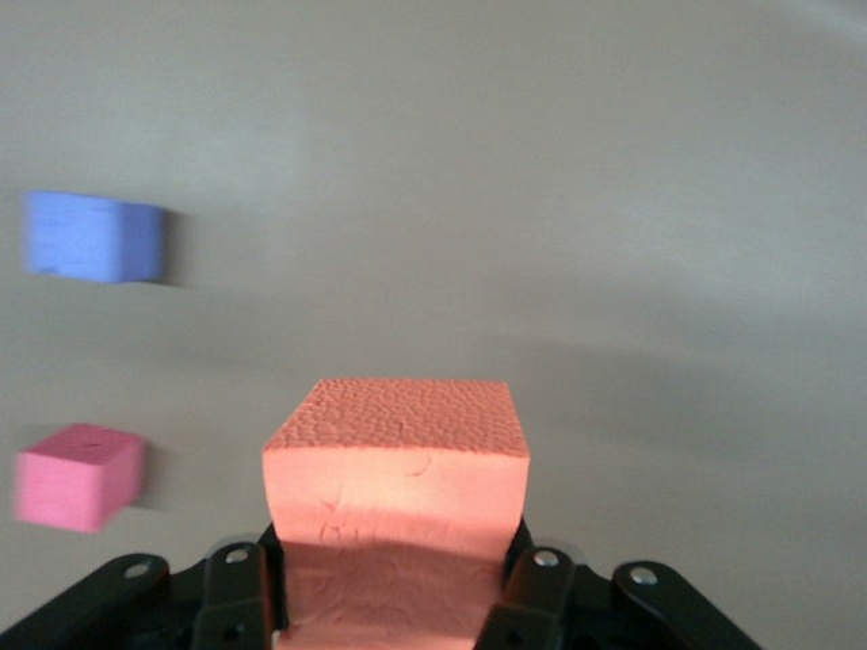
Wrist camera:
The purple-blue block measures 5.8 centimetres across.
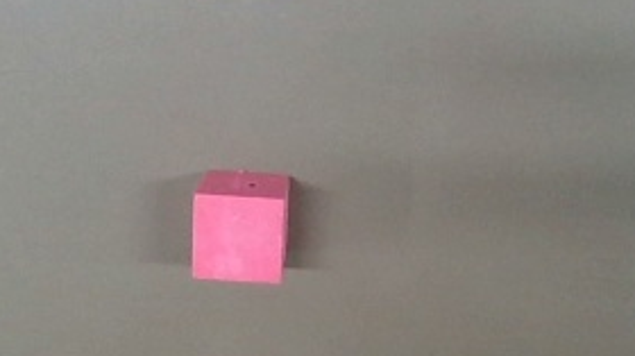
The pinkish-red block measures 6.3 centimetres across.
